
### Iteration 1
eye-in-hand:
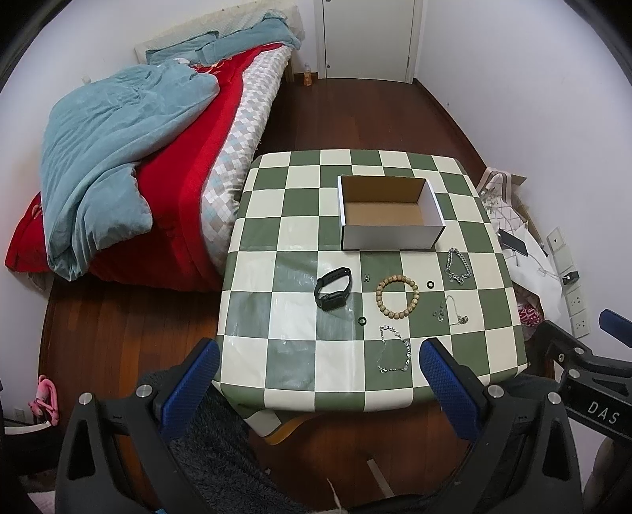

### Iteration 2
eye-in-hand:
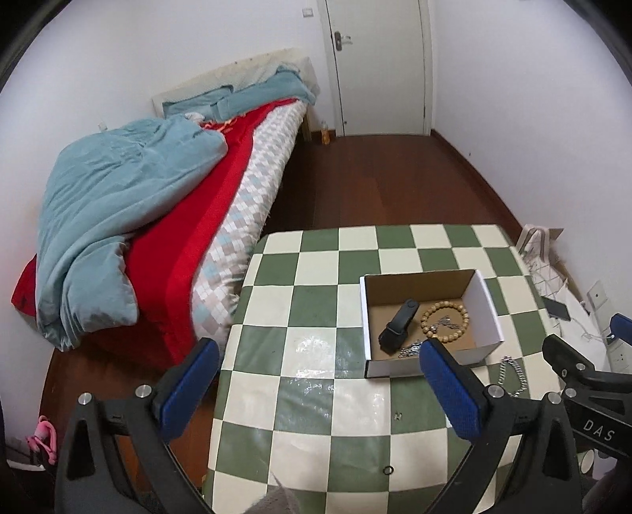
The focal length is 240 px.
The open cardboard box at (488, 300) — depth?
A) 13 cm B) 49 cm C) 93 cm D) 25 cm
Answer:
D)
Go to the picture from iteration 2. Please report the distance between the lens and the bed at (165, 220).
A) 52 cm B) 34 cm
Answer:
A)
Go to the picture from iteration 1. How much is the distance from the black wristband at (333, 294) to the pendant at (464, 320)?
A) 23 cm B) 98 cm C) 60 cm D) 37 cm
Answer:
A)
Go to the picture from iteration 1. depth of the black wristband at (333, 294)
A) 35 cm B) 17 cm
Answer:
A)
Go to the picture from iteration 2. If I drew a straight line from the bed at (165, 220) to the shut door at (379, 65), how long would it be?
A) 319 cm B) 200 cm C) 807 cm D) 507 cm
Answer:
B)
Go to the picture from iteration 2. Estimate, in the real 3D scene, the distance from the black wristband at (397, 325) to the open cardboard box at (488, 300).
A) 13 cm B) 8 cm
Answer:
A)
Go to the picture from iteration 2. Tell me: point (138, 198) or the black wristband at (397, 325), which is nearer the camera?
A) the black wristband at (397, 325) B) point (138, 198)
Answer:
A)
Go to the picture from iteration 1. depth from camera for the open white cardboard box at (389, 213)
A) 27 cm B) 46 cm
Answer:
B)
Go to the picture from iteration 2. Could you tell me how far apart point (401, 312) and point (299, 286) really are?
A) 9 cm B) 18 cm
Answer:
B)
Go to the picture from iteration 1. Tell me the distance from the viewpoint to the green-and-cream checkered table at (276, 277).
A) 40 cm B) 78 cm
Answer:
A)
